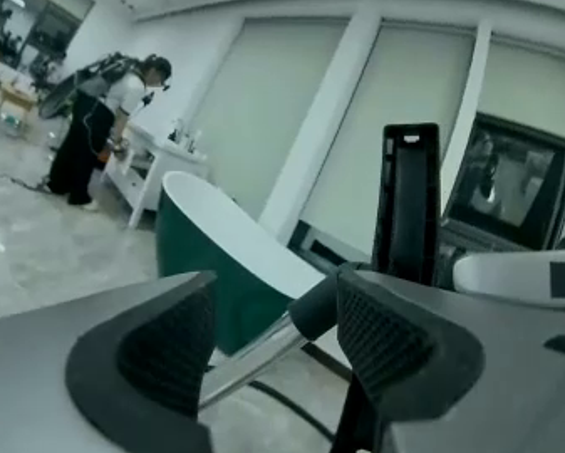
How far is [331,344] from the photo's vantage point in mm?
1602

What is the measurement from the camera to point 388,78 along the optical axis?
5.312ft

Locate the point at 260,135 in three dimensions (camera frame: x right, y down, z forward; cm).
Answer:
(-19.8, -81.5, 217.1)

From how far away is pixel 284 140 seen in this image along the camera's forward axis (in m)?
2.045

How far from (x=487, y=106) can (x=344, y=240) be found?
53.31 inches

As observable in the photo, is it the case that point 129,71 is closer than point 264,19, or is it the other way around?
point 129,71

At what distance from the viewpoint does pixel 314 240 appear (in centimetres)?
242.8

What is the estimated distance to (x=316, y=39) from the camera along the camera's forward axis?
194.3 centimetres

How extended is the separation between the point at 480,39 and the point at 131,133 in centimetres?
310.9

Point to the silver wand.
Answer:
(253, 356)

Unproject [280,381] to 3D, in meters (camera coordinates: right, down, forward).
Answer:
(-0.005, 0.829, 1.334)

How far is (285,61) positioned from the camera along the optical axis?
82.31 inches

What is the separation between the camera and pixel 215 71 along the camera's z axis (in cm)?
254.3

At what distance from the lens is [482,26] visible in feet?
3.676

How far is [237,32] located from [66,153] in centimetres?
236.7

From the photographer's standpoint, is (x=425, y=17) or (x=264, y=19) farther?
(x=264, y=19)

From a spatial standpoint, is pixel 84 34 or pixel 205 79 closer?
pixel 205 79

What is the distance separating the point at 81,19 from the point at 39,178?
14.191 feet
